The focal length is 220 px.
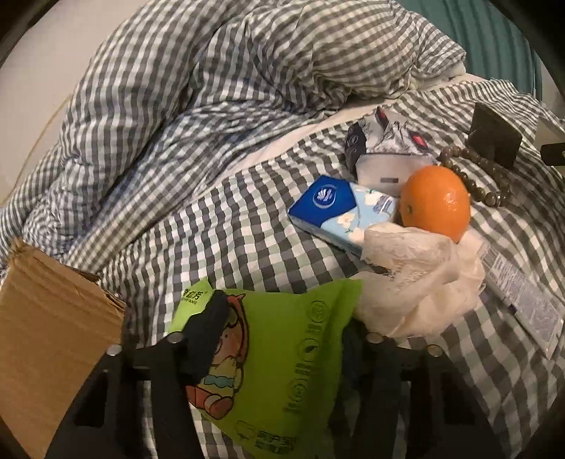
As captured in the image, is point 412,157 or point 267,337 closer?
point 267,337

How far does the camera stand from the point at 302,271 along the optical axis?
0.156 m

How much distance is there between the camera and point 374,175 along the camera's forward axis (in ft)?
0.490

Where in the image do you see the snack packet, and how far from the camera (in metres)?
(278, 360), 0.089 metres

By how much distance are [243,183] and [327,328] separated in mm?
202

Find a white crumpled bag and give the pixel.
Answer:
[420, 282]

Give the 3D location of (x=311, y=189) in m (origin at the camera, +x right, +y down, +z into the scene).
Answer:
(0.031, -0.042, 0.174)

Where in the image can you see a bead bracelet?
[484, 176]

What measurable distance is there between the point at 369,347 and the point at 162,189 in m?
0.322

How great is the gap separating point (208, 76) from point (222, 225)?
221 millimetres

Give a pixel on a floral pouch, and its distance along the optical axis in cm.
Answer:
(385, 137), 14.0 cm

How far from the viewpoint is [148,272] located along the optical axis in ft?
0.748

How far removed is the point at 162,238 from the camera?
25.6cm

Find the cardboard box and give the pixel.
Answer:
(53, 334)

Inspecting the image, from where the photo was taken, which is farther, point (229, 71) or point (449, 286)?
point (229, 71)

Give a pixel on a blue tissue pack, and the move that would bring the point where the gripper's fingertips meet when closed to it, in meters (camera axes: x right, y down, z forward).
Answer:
(339, 208), offset (0.047, -0.058, 0.021)

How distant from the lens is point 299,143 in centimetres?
27.0

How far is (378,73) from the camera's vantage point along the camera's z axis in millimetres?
215

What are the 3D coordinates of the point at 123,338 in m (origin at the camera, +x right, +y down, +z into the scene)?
(-0.118, 0.075, 0.126)

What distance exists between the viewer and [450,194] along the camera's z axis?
0.096 metres

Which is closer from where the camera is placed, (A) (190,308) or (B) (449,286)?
(B) (449,286)

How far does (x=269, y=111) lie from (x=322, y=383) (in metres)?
0.353

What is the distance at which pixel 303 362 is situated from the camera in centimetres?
8.6
